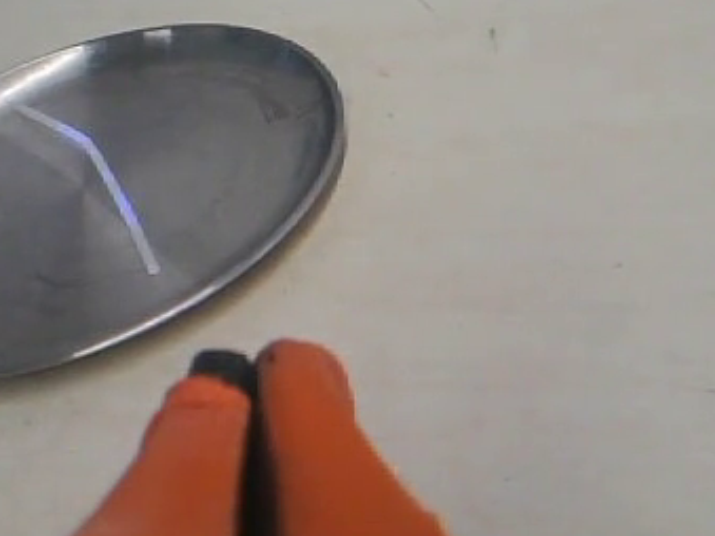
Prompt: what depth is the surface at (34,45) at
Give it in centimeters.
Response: About 62.0 centimeters.

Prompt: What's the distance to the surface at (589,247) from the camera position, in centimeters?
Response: About 38.6 centimeters.

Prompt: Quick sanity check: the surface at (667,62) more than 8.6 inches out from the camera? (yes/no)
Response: Yes.

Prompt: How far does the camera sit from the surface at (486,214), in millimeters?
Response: About 412 millimeters.

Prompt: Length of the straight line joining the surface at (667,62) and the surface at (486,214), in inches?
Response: About 4.6 inches.

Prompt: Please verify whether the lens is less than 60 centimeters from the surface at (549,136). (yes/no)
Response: Yes.

